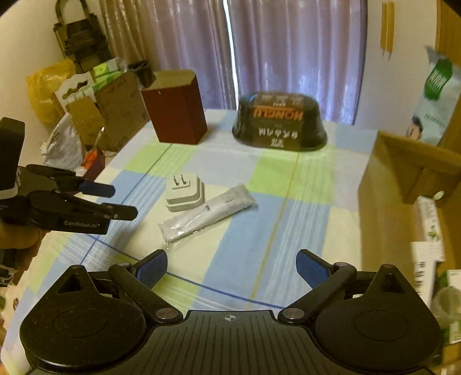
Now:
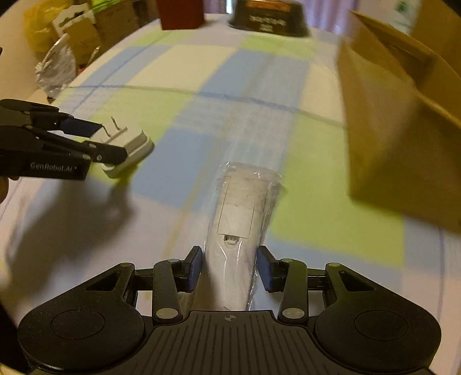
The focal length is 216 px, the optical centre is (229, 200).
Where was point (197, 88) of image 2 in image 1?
[200, 282]
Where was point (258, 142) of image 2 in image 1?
hidden
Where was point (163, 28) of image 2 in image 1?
[159, 140]
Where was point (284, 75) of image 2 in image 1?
[298, 246]
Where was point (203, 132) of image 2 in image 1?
hidden
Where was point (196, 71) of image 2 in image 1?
[197, 245]
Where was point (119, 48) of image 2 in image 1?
[115, 170]
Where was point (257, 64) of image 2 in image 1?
[266, 229]
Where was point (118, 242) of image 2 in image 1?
out of view
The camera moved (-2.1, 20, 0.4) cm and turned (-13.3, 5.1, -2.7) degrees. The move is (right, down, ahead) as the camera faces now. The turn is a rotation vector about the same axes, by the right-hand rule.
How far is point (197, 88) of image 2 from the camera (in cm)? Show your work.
Same point in image 1: (200, 282)
Lens distortion: too large to triangulate
Estimated depth ≈ 27.8 cm
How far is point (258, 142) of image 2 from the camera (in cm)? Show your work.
Same point in image 1: hidden, so can't triangulate
Estimated depth ≈ 22.5 cm
